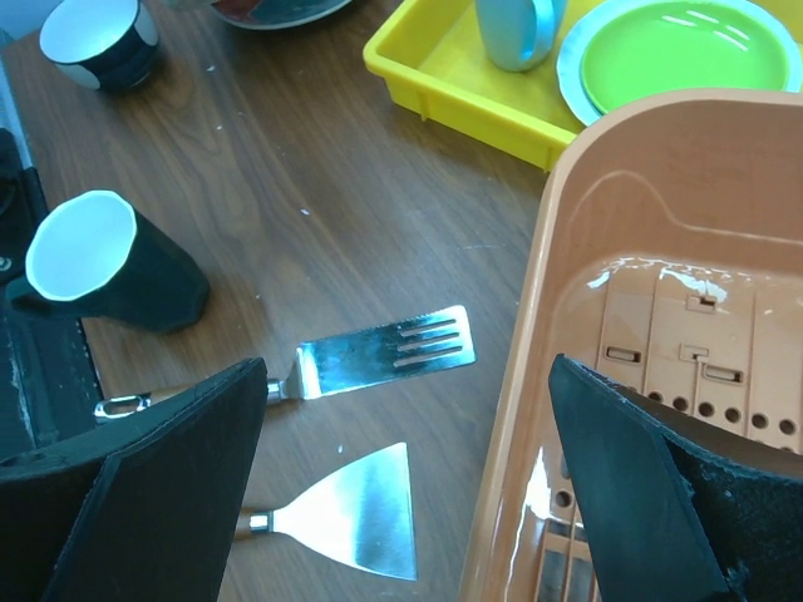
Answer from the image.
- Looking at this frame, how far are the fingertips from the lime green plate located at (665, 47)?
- Measured at the fingertips, my distance to the lime green plate located at (665, 47) is 16.0 inches.
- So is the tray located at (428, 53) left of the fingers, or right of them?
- Compared with the jaws, the tray located at (428, 53) is off to the right.
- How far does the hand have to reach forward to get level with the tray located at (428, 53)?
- The tray located at (428, 53) lies ahead of the gripper tips, along the gripper axis, by 16.6 inches.
